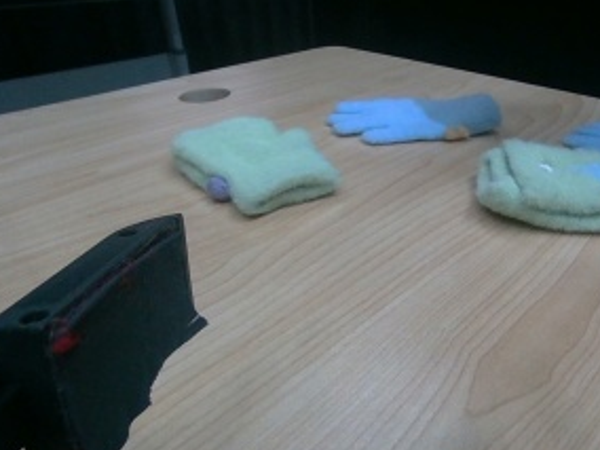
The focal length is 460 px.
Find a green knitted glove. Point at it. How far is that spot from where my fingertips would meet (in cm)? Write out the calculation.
Where the fingertips would meet: pixel (407, 246), depth ≈ 11.2 cm
Green knitted glove: pixel (258, 167), depth ≈ 26.5 cm
Forward = object depth - fingertip depth = 26.5 - 11.2 = 15.3 cm
Right of the fingertips ≈ -7.1 cm
Down from the fingertips ≈ -3.6 cm
Total distance = sqrt(forward^2 + right^2 + down^2) = sqrt(15.3^2 + (-7.1)^2 + (-3.6)^2) = 17.2 cm
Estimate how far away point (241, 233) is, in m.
0.24
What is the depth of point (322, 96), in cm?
44.5
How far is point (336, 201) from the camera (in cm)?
26.7
